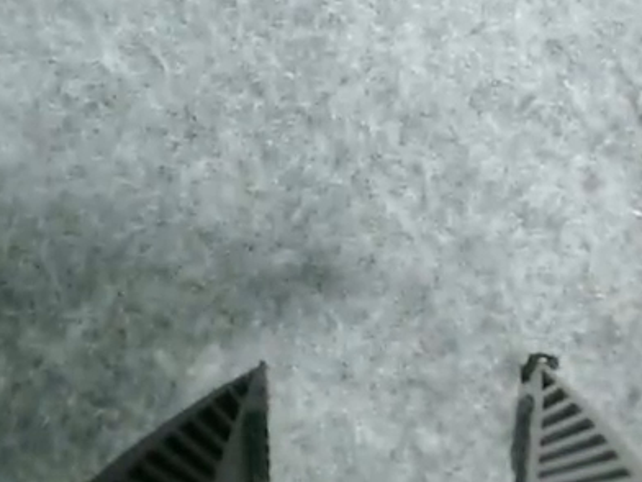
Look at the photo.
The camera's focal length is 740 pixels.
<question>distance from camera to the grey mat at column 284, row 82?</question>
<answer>180 mm</answer>
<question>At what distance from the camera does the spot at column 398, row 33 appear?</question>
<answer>200 mm</answer>
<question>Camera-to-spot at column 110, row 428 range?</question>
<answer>138 mm</answer>
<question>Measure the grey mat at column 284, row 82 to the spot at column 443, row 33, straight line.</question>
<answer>54 mm</answer>
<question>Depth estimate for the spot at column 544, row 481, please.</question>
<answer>94 mm</answer>
